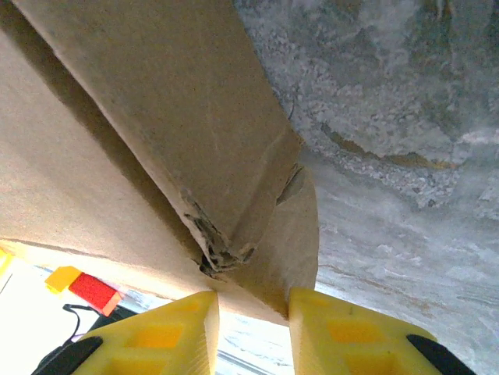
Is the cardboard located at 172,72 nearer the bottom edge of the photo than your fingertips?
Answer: No.
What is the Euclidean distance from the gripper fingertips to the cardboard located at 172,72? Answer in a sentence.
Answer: The cardboard located at 172,72 sits 6.9cm from the gripper's fingertips.
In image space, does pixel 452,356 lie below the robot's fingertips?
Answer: Yes.
